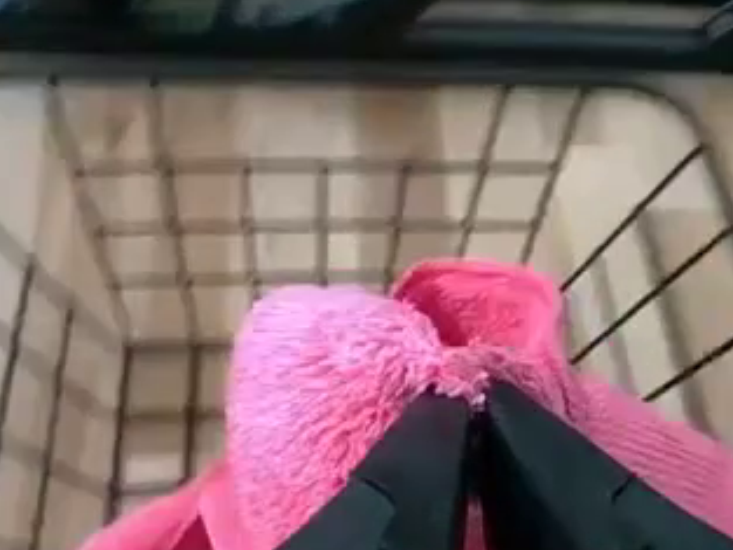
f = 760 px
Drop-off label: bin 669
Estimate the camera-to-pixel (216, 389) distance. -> 29.8 centimetres
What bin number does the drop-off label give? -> The drop-off label gives bin number 669.
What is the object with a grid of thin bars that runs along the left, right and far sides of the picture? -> It is a dark wire basket.
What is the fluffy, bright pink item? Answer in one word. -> Towel
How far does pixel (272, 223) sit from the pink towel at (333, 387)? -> 23.4 centimetres
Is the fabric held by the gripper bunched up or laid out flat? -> The fabric is bunched up.
